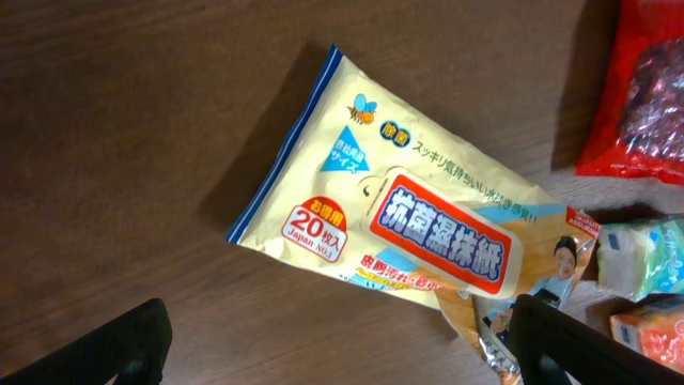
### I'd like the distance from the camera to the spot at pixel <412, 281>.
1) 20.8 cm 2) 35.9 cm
1

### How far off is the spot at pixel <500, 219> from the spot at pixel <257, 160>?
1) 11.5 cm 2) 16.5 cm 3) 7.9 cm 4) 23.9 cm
2

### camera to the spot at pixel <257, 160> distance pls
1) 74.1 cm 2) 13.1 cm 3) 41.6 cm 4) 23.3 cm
4

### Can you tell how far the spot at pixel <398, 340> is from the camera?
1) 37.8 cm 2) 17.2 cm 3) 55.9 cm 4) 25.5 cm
4

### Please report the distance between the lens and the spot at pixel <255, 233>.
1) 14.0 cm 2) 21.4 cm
2

